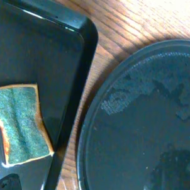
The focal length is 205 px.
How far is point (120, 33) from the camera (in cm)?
30.5
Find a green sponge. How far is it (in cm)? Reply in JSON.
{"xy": [20, 124], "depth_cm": 24.1}
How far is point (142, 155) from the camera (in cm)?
32.5
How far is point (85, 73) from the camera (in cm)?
26.8
